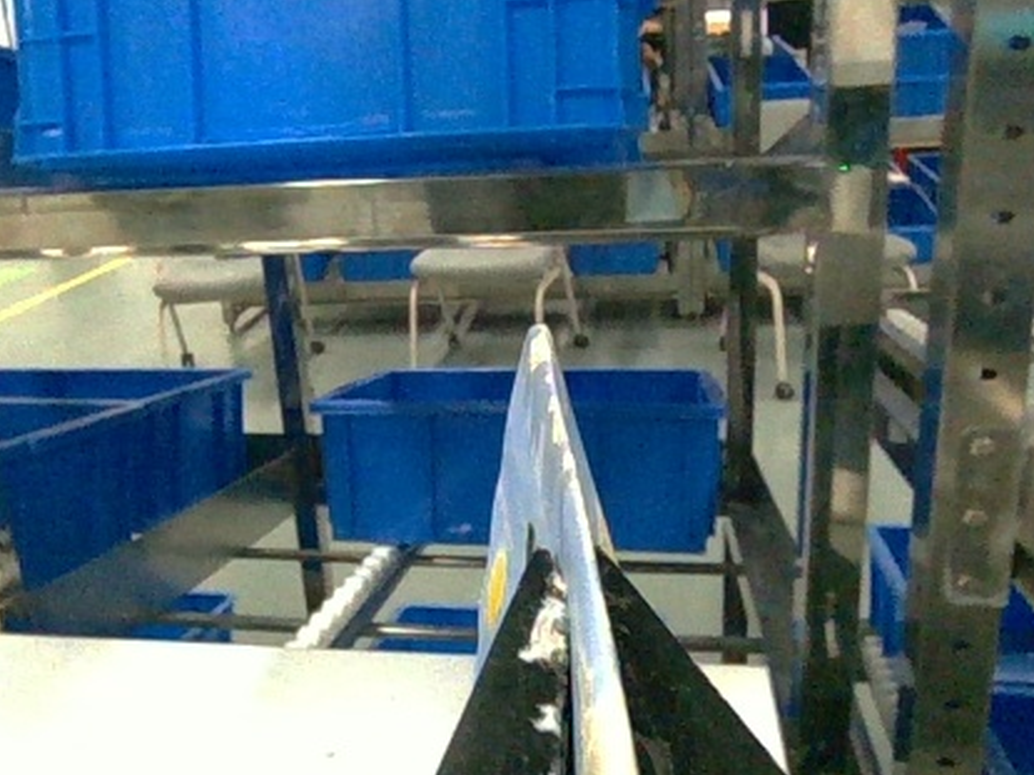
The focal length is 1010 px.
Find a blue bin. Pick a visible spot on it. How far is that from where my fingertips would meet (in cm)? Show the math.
Where the fingertips would meet: at (563, 585), depth ≈ 10.0 cm
Blue bin: at (447, 8), depth ≈ 59.8 cm
Ahead = object depth − fingertip depth = 59.8 − 10.0 = 49.8 cm
Right of the fingertips ≈ -2.5 cm
Down from the fingertips ≈ -23.0 cm
Distance = √(ahead² + right² + down²) = √(49.8² + (-2.5)² + (-23.0)²) = 54.9 cm
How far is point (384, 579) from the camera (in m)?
1.104
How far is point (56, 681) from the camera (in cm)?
72.6
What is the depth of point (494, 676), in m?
0.077
